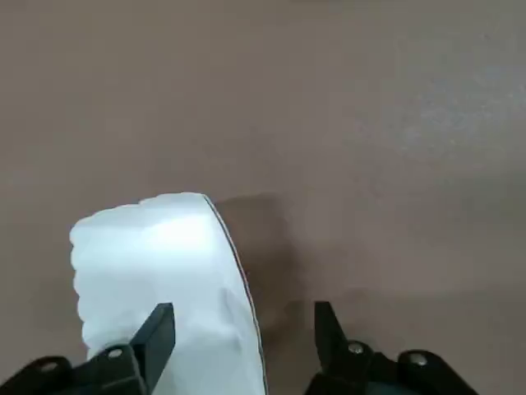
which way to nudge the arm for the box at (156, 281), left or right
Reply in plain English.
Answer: Compared with the jaws, the box at (156, 281) is off to the left.
